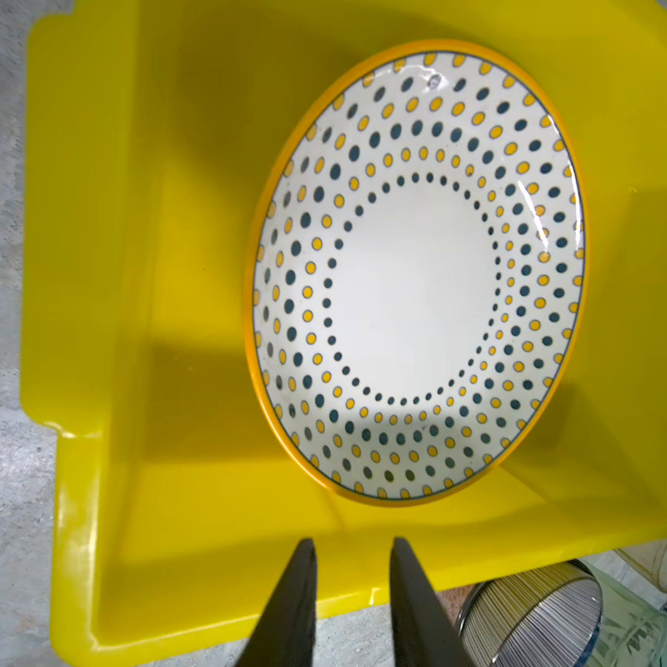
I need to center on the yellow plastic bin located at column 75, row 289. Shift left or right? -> Left
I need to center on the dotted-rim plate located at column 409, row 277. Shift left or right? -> Right
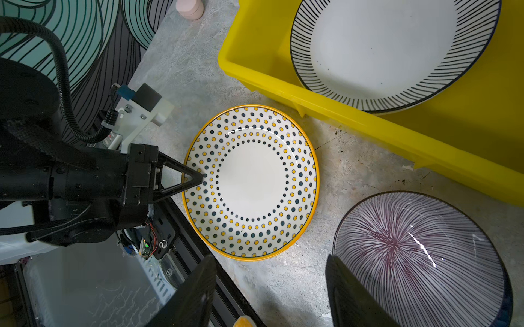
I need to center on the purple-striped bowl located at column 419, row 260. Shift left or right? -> Right
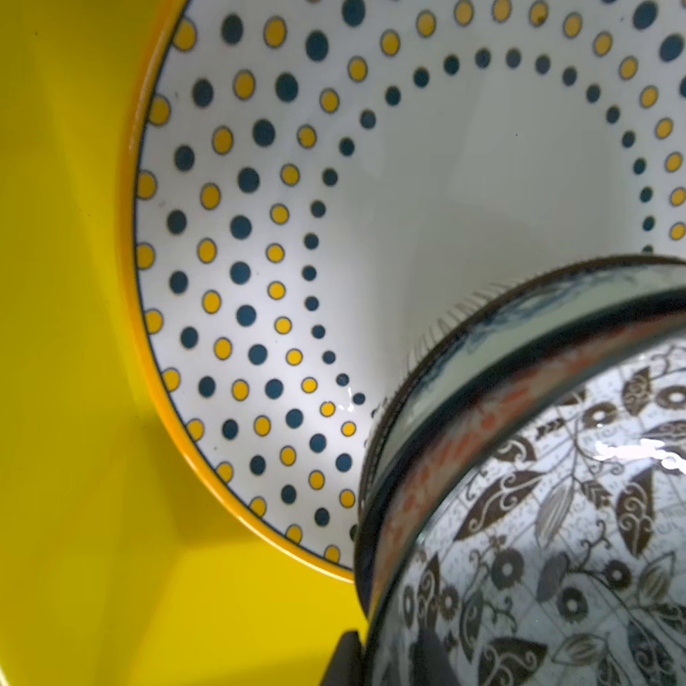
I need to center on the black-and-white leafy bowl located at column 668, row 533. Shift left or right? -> Right
